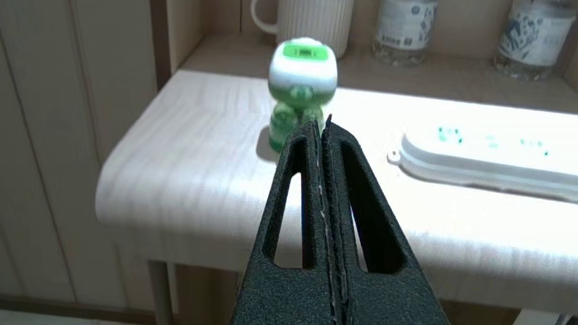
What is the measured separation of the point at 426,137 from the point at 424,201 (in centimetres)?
5.0

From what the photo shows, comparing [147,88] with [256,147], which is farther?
[147,88]

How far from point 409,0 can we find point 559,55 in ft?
0.658

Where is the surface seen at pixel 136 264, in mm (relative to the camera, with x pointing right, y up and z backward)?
(-339, -227, -958)

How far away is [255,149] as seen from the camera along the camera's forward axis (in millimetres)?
358

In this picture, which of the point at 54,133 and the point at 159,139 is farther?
the point at 54,133

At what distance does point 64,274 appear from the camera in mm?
1010

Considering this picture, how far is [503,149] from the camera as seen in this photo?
331 millimetres

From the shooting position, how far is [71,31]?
2.145 ft

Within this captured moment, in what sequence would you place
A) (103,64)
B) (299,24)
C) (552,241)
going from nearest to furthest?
(552,241), (299,24), (103,64)

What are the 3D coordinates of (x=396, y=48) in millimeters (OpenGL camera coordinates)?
(129, 137, -516)

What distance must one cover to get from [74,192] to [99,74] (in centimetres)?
28.5

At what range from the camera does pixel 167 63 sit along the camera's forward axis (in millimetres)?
453

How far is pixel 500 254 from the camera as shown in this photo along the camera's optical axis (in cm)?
30.2

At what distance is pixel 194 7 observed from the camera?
51.6cm

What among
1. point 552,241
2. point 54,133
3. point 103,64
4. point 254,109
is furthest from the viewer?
point 54,133

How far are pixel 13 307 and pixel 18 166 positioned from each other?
1.486 feet

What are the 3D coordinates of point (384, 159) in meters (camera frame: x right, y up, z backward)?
(0.079, 0.003, -0.359)

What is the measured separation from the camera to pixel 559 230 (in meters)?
0.307

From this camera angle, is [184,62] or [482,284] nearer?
[482,284]

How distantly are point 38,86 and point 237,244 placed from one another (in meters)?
0.590

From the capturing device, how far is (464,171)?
32.7cm

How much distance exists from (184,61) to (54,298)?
0.868 metres
